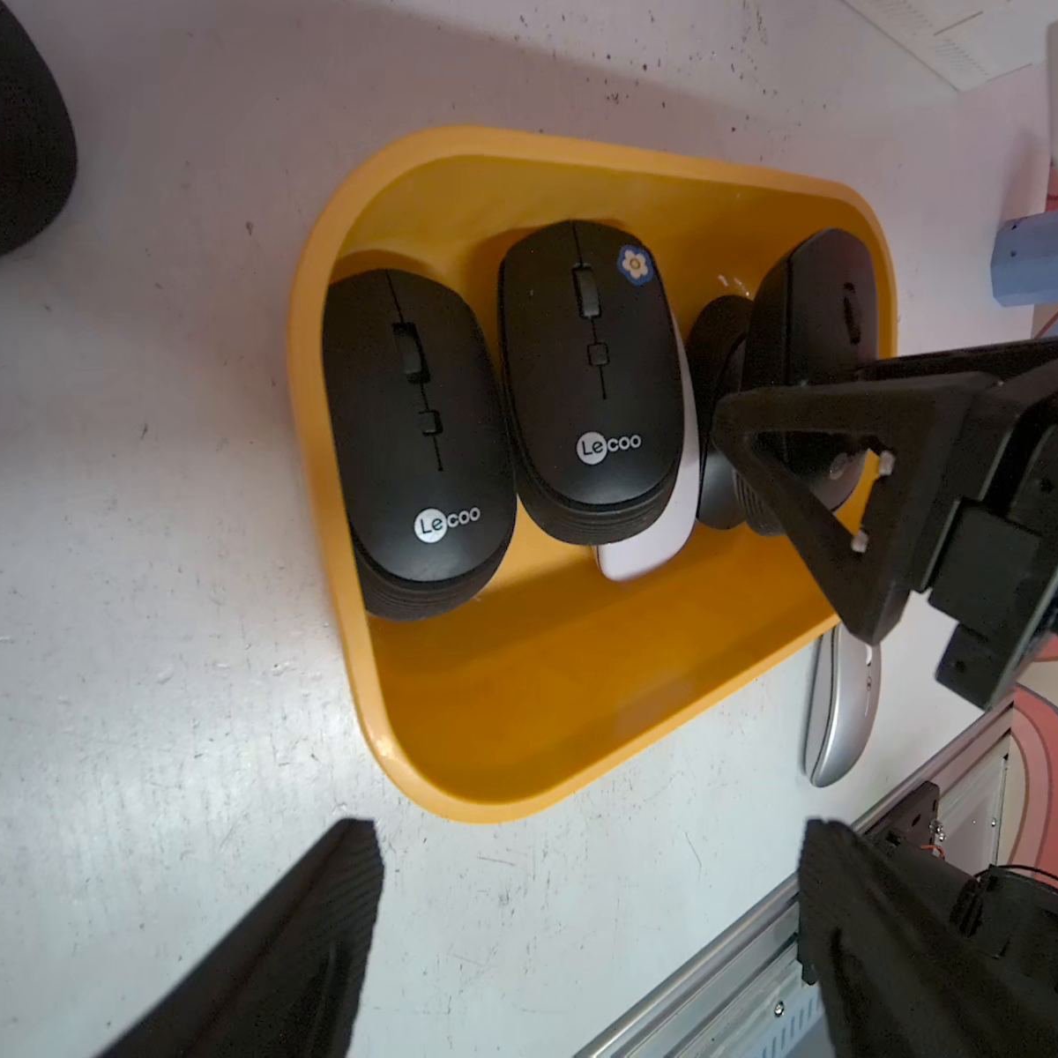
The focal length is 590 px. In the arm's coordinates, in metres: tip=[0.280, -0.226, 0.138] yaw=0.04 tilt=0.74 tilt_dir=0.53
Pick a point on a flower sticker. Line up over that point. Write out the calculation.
Flower sticker: pixel (632, 258)
Where the gripper would land: (345, 641)
Error right in the picture: about 0.080 m
Error up in the picture: about 0.112 m
Picture right, in the arm's axes = (cos(yaw), sin(yaw)) = (cos(0.04), sin(0.04)) = (0.999, 0.040)
Picture up, in the arm's axes = (-sin(yaw), cos(yaw)) = (-0.040, 0.999)
Move = error right * picture right + error up * picture up = 0.080 * (0.999, 0.040) + 0.112 * (-0.040, 0.999) = (0.075, 0.115) m
Goal = tip + move = (0.280, -0.226) + (0.075, 0.115) = (0.355, -0.111) m
Distance to move = sqrt(0.075^2 + 0.115^2) = 0.137 m
Lined up already (within 0.02 m)? 0.137 >= 0.02, so no
